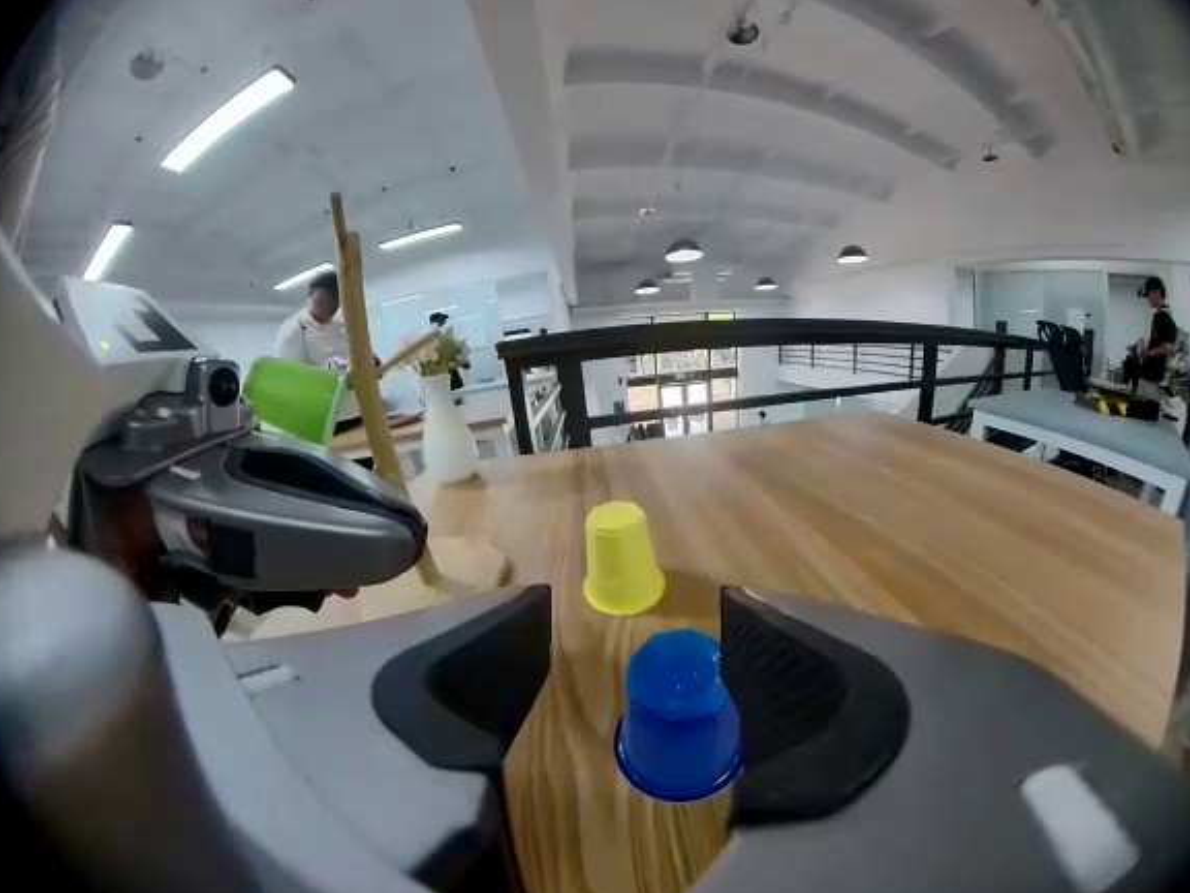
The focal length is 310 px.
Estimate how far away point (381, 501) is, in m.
0.110
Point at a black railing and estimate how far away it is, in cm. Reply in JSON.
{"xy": [562, 352], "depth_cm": 77.6}
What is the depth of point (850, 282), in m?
5.323
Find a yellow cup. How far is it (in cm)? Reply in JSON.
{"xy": [622, 575], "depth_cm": 23.4}
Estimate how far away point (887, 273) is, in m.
4.387
